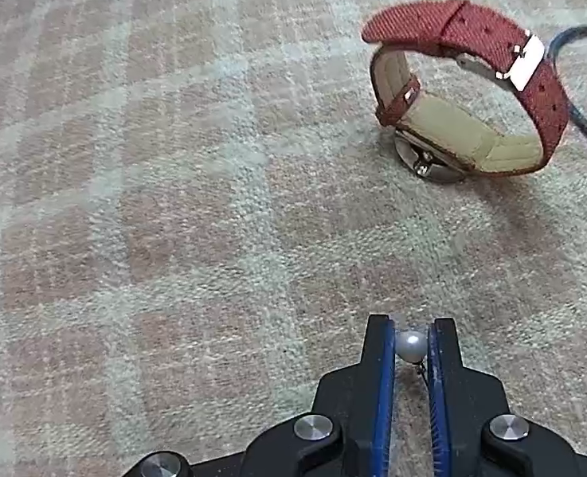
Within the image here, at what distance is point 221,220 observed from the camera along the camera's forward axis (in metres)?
0.15

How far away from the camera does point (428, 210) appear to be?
14.4cm

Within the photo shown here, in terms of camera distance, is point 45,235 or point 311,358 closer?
point 311,358

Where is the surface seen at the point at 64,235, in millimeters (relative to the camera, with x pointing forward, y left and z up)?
(154, 78, 0)

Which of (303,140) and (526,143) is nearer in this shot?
(526,143)

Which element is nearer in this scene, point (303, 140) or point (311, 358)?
point (311, 358)

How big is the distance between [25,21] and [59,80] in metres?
0.06

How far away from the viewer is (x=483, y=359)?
0.407 feet

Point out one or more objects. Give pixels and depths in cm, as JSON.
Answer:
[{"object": "pearl stud earring", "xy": [409, 344], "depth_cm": 12.1}, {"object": "red watch", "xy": [465, 87], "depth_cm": 16.1}]

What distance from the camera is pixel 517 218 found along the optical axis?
0.14 m

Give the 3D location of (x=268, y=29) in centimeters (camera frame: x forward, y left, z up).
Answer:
(18.2, 1.3, 8.1)

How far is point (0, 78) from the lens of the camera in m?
0.19

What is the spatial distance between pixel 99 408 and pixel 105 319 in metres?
0.03

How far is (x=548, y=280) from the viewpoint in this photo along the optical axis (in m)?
0.13

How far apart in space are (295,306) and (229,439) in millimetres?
42

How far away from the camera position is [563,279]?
129 mm

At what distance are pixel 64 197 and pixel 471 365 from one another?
0.14 m

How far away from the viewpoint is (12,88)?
18.7 cm
